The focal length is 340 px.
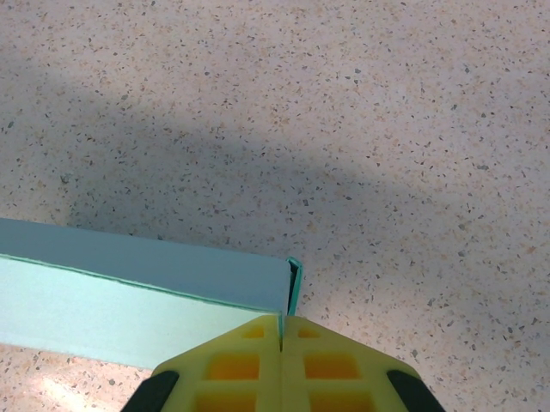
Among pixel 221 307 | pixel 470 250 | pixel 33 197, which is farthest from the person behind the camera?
pixel 33 197

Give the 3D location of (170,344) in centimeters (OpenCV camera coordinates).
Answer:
(-3.3, 4.2, 10.4)

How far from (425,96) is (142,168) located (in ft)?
0.672

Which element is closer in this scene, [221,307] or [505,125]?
[221,307]

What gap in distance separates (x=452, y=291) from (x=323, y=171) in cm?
11.0

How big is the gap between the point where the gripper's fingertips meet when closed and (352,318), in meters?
0.124

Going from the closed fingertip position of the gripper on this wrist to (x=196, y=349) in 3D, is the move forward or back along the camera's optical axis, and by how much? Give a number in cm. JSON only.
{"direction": "back", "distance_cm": 2.0}

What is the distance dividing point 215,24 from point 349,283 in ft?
0.707

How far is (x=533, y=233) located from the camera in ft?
0.693

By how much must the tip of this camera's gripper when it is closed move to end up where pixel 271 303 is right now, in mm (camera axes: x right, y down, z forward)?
(-3, -8, 2)

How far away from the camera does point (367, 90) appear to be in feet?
0.783

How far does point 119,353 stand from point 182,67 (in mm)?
209

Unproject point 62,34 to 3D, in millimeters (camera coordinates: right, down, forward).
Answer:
(-168, -137, 261)

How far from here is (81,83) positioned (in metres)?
0.250

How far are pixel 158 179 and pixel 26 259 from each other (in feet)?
0.436

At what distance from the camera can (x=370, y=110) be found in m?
0.235

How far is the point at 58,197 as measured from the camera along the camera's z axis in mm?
230

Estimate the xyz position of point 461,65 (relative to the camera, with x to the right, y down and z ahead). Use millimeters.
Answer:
(134, -104, 241)

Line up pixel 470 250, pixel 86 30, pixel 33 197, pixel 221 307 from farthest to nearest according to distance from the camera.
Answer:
pixel 86 30, pixel 33 197, pixel 470 250, pixel 221 307

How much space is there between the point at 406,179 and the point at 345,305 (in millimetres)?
91

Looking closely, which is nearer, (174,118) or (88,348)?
(88,348)

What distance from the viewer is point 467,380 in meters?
0.193

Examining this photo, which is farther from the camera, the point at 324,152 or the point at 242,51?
the point at 242,51

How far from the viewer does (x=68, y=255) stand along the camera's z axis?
0.107 meters

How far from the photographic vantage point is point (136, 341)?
10.6cm

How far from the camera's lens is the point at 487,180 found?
220 mm

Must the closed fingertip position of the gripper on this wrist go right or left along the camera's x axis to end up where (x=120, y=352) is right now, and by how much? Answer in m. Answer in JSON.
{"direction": "left", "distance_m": 0.052}
